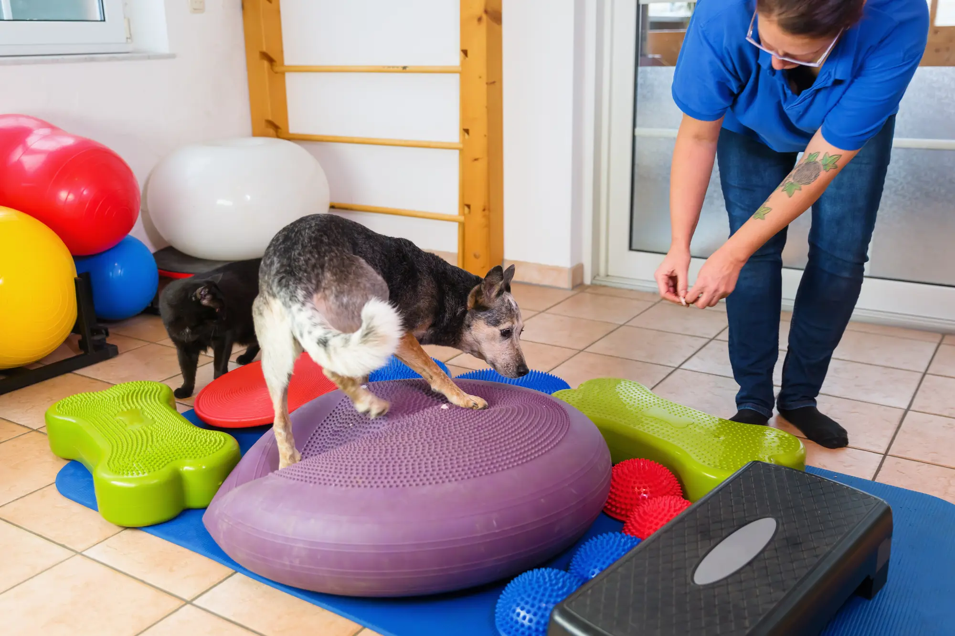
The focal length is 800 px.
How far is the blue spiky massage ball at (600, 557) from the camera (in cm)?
163.6
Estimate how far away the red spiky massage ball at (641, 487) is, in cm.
189.2
